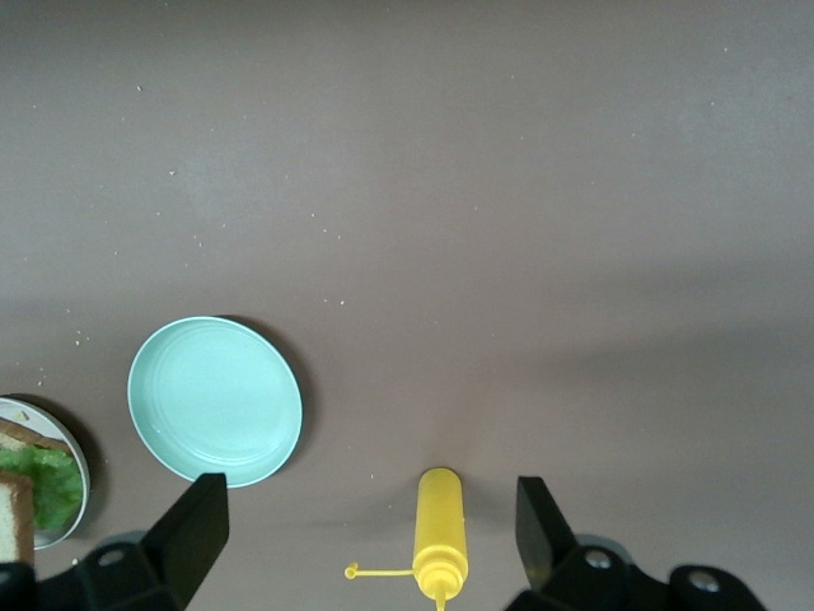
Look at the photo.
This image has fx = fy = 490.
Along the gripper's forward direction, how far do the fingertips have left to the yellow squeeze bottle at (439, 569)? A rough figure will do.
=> About 22 centimetres
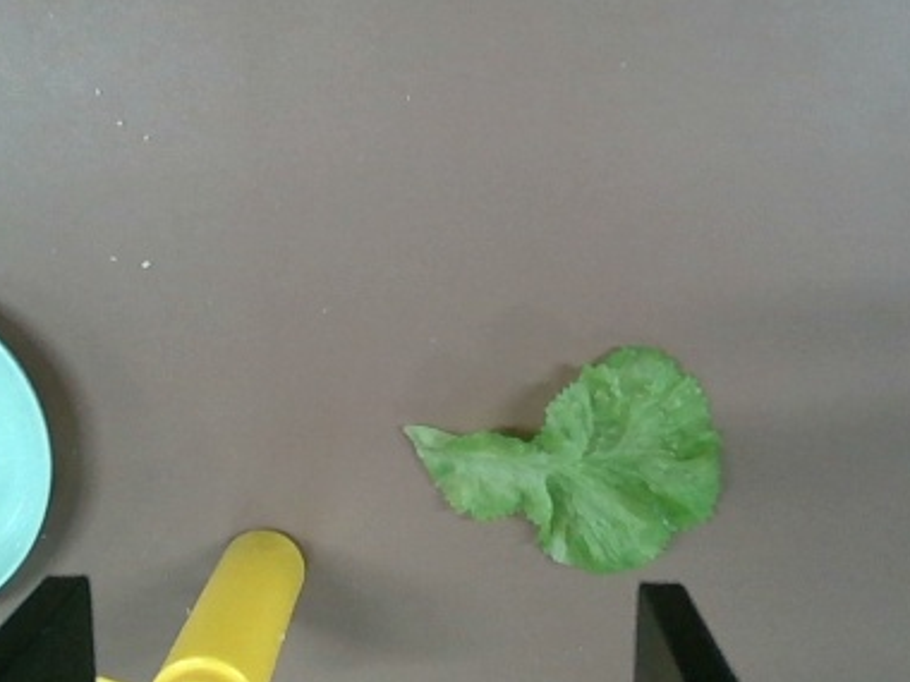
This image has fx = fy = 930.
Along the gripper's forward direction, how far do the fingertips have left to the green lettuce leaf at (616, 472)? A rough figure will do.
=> About 33 centimetres
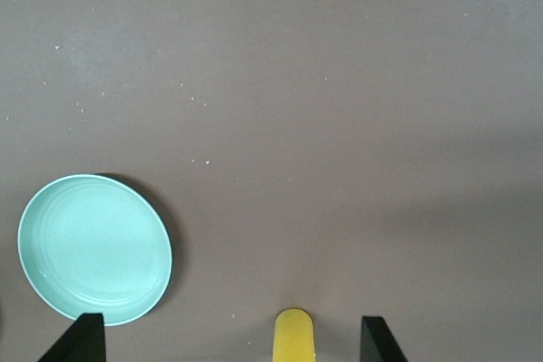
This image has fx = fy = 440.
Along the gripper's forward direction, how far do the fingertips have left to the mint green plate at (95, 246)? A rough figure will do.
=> About 39 centimetres
